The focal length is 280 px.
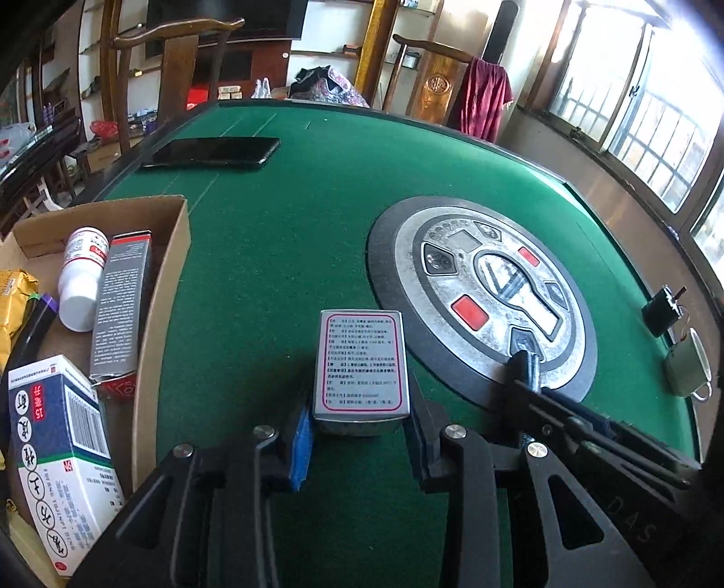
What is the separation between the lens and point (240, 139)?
10.19 inches

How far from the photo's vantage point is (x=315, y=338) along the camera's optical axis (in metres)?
0.142

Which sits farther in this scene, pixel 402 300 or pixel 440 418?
pixel 402 300

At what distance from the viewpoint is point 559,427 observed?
0.283 feet

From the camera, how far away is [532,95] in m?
1.191

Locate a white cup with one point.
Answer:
[686, 369]

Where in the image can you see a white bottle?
(82, 281)

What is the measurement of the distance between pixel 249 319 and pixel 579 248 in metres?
0.400

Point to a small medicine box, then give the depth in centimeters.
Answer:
[362, 364], 10.1 centimeters

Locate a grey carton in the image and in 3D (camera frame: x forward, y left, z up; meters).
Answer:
(120, 308), at (0.093, 0.110, -0.001)

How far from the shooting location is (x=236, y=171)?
228mm

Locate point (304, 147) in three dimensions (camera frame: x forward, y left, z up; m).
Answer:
(0.281, 0.064, 0.183)

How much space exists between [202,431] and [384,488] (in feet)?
0.277

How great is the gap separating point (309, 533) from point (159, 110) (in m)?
0.912

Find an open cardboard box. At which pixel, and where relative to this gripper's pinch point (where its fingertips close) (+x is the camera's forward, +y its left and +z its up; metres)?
(159,290), offset (-0.028, 0.090, 0.042)

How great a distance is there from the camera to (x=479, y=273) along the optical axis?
0.644 feet

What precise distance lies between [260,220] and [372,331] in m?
0.133

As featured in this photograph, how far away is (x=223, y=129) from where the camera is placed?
300 millimetres

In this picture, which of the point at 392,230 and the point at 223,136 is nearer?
the point at 392,230

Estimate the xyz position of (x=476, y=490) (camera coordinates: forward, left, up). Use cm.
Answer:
(5.1, -2.8, -4.4)

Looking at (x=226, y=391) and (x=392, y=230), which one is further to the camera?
(x=392, y=230)

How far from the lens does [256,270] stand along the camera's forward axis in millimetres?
161

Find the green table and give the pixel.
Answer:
[281, 253]
